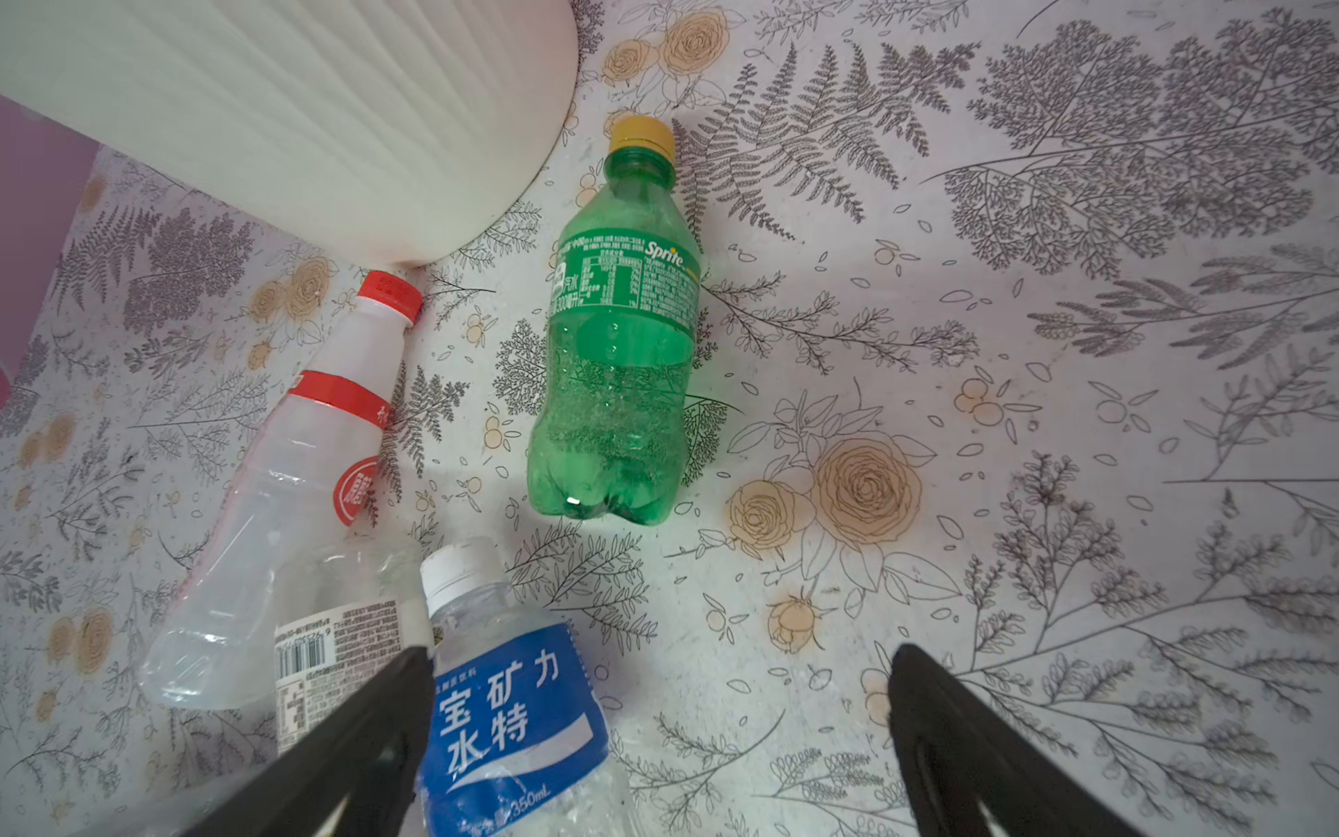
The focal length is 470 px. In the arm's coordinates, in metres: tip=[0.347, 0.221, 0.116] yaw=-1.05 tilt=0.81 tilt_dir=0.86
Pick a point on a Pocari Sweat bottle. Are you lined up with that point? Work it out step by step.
Pocari Sweat bottle: at (518, 774)
Where the gripper would land if it went straight down: (741, 615)
Error right in the image: about -0.062 m
Error up in the image: about -0.038 m
Image right, in the arm's axes = (cos(yaw), sin(yaw)) = (cos(-1.05), sin(-1.05)) = (0.498, -0.867)
Image up, in the arm's axes = (-sin(yaw), cos(yaw)) = (0.867, 0.498)
Move = error right * image right + error up * image up = -0.062 * (0.498, -0.867) + (-0.038) * (0.867, 0.498) = (-0.064, 0.035) m
Target = tip + move = (0.347, 0.221) + (-0.064, 0.035) = (0.283, 0.256) m
Distance to move = sqrt((-0.064)^2 + 0.035^2) = 0.073 m
Lined up (within 0.02 m)? 0.073 >= 0.02, so no
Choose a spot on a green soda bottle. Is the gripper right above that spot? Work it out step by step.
Green soda bottle: at (607, 457)
Where the gripper would land if it went straight down: (741, 615)
Error right in the image: about -0.037 m
Error up in the image: about 0.054 m
Image right, in the arm's axes = (cos(yaw), sin(yaw)) = (cos(-1.05), sin(-1.05)) = (0.498, -0.867)
Image up, in the arm's axes = (-sin(yaw), cos(yaw)) = (0.867, 0.498)
Move = error right * image right + error up * image up = -0.037 * (0.498, -0.867) + 0.054 * (0.867, 0.498) = (0.028, 0.059) m
Target = tip + move = (0.347, 0.221) + (0.028, 0.059) = (0.375, 0.280) m
Distance to move = sqrt(0.028^2 + 0.059^2) = 0.065 m
Lined up (within 0.02 m)? 0.065 >= 0.02, so no
